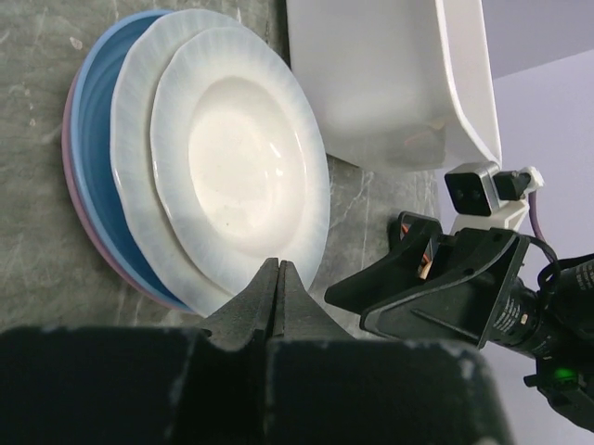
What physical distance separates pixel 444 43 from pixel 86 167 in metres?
0.242

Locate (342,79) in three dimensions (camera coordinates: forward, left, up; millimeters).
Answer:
(317, -41, 128)

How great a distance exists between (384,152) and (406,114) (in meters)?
0.096

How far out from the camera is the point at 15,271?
0.178m

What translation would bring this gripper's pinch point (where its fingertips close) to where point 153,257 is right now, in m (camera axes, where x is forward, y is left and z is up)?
(0.028, 0.063, 0.002)

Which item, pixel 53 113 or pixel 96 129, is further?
pixel 53 113

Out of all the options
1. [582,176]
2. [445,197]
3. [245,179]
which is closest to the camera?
[245,179]

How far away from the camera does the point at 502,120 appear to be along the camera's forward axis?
80.6 centimetres

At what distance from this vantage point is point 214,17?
22.8 cm

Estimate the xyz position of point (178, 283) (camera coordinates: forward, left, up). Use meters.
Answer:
(0.188, 0.061, -0.030)

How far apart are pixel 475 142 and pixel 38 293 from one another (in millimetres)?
338

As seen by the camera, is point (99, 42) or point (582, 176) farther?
point (582, 176)

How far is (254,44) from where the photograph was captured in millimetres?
253

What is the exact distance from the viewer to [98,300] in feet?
0.682

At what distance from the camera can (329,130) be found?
342 mm

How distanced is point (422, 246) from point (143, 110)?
24.3 cm

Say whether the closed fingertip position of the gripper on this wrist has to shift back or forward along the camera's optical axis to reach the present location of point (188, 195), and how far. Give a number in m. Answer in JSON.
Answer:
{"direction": "forward", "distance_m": 0.049}

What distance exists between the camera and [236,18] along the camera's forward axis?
0.335m

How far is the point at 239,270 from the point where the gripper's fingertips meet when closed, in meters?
0.081

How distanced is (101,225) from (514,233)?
9.85 inches

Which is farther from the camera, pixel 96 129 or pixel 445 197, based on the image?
pixel 445 197

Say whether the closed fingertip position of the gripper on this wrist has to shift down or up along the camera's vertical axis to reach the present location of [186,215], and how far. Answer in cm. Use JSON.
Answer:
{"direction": "up", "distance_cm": 2.3}

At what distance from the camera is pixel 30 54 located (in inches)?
7.63

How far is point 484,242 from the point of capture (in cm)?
25.6

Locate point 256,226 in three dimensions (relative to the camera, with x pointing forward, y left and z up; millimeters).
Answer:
(291, 31, -1)

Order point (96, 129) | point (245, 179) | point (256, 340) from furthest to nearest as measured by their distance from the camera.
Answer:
point (245, 179) → point (96, 129) → point (256, 340)

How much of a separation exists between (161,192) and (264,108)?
0.134m
